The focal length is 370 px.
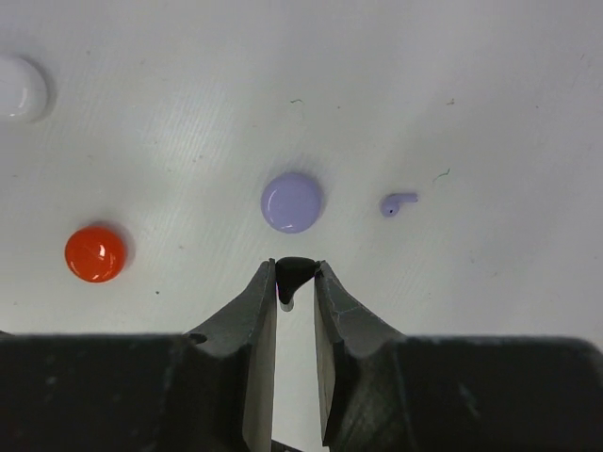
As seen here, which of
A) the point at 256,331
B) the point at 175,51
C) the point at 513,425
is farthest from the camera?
the point at 175,51

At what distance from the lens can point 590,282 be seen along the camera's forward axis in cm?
33.5

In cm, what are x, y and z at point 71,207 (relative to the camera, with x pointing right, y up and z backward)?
(-19.8, 1.7, -31.4)

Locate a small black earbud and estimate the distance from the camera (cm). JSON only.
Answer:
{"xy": [294, 273], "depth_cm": 13.8}

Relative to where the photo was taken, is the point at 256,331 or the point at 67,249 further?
the point at 67,249

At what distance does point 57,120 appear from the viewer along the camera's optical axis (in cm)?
29.7

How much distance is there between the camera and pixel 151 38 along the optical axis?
0.283 m

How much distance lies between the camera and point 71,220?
0.317 m

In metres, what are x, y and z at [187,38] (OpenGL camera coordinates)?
(-0.089, 0.147, -0.284)

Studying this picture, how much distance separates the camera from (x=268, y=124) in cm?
30.0

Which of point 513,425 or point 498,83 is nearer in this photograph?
point 513,425

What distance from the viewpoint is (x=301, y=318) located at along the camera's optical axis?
13.43 inches

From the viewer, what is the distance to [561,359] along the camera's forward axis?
0.108ft

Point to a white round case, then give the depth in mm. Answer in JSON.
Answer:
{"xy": [19, 88], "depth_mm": 282}

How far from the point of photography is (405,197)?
0.311 meters

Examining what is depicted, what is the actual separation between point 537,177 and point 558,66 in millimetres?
89

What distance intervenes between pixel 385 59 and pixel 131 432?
0.310 m

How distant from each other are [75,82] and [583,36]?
15.86 inches

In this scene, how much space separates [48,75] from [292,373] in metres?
0.331
